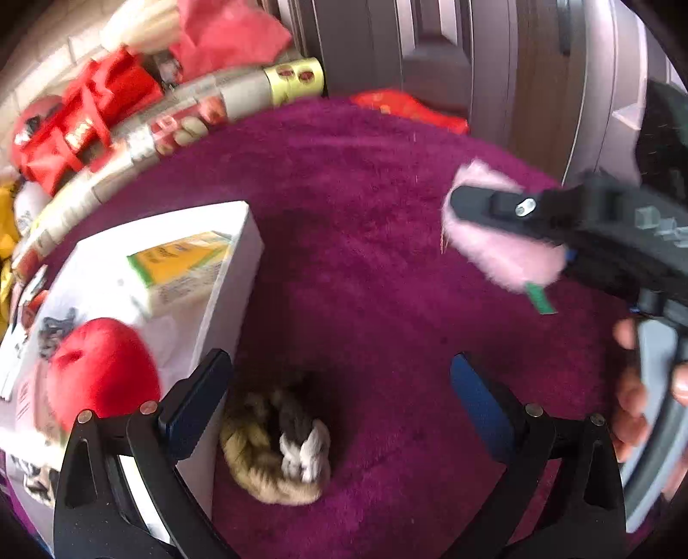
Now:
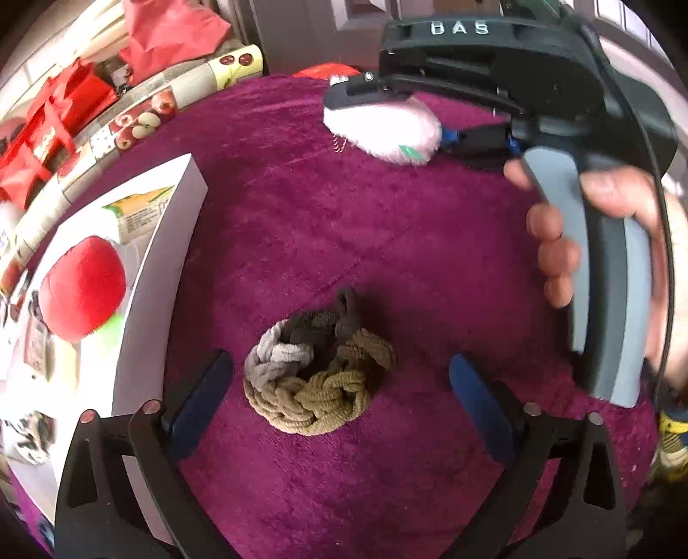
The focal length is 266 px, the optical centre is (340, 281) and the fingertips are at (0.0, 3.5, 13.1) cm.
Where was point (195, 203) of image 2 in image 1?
[249, 272]
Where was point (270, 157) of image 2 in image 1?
[343, 218]
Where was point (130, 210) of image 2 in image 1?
[165, 277]
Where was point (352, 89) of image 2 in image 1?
[497, 215]
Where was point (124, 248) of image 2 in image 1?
[157, 324]
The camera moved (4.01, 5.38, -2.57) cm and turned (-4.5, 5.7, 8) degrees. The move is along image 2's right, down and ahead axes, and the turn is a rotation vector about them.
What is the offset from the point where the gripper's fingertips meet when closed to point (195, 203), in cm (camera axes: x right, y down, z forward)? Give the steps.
Same point in image 1: (249, 272)
Lens distortion: too large to triangulate
Depth ≈ 18.8 cm
Right of the camera ≈ -11.9 cm
Down from the camera ≈ -6.4 cm
Offset = (right, down, depth) - fingertips = (-11.9, -6.4, 18.8) - (0.0, 3.5, 13.1) = (-11.9, -9.9, 5.7) cm
Between the fingers? no
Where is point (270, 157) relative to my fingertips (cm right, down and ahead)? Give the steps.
Same point in image 1: (343, 218)
Lens distortion: too large to triangulate
Depth ≈ 22.3 cm
Right of the camera ≈ -6.5 cm
Down from the camera ≈ -11.6 cm
Offset = (right, down, depth) - fingertips = (-6.5, -11.6, 22.3) - (0.0, 3.5, 13.1) = (-6.5, -15.1, 9.2) cm
Between the fingers? no
